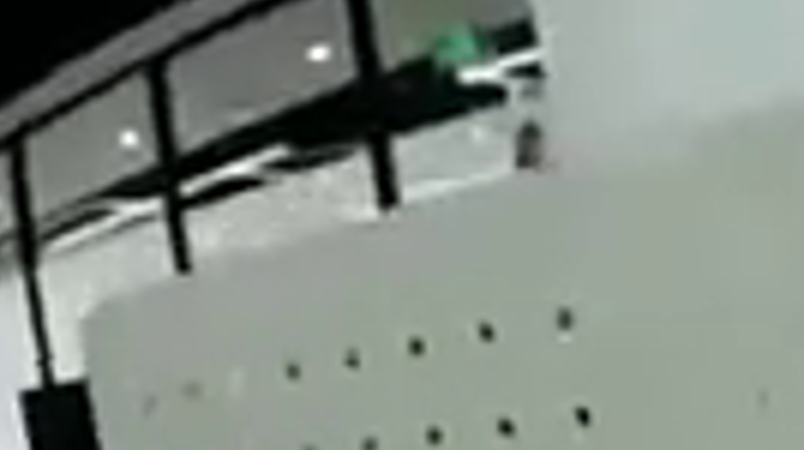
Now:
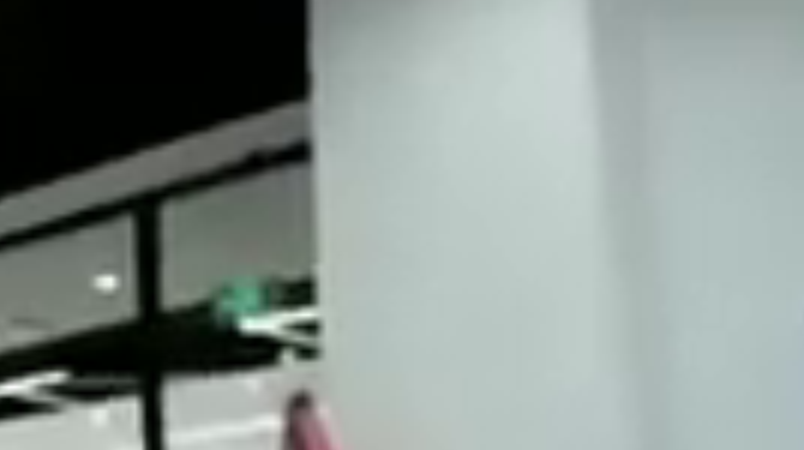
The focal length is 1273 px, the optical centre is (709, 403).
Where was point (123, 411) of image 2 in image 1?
[352, 174]
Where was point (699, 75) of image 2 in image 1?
out of view
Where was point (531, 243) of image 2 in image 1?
out of view
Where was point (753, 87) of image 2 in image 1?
out of view
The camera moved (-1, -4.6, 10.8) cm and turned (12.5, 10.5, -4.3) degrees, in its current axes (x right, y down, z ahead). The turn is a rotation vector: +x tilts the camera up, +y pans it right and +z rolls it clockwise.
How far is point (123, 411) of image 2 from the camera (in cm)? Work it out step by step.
Same point in image 1: (352, 174)
Lens distortion: too large to triangulate
Depth ≈ 372.9 cm
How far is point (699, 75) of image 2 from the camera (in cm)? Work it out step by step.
Same point in image 1: out of view, so can't triangulate
Depth ≈ 279.9 cm
